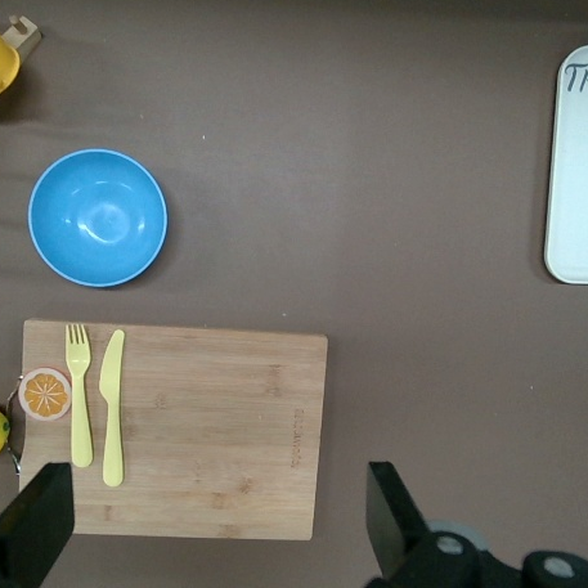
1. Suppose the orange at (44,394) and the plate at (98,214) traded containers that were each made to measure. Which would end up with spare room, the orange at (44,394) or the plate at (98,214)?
The orange.
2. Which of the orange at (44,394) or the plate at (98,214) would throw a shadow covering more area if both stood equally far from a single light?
The plate.
